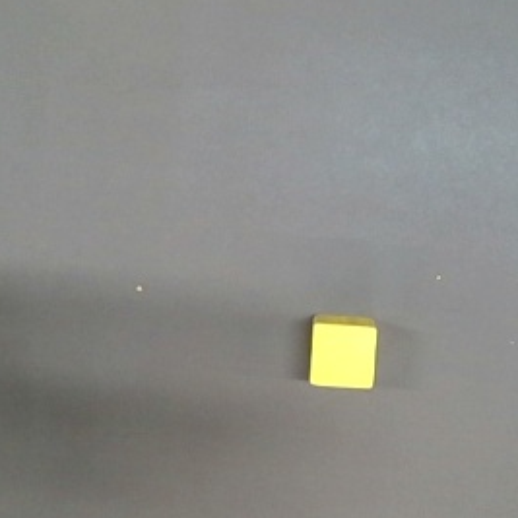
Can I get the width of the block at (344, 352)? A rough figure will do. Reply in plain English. That'd be about 2 inches.
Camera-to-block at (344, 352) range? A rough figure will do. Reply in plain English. It's about 23 inches away.
